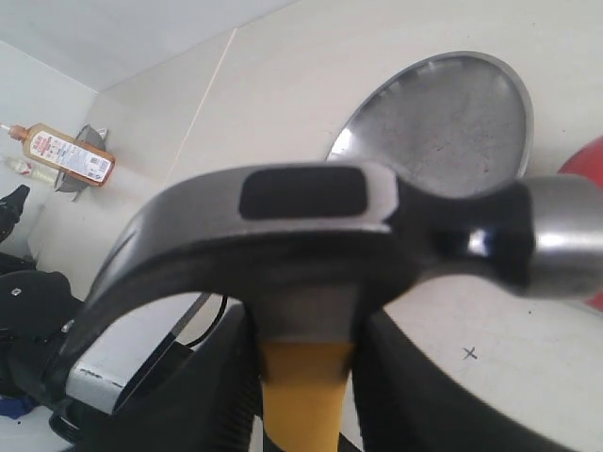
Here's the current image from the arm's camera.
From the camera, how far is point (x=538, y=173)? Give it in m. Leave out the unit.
0.29
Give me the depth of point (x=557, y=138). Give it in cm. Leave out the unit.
29
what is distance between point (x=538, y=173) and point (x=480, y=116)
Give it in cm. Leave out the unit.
6
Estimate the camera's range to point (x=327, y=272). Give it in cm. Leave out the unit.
8
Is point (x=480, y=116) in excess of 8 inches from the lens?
yes
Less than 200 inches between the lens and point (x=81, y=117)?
yes
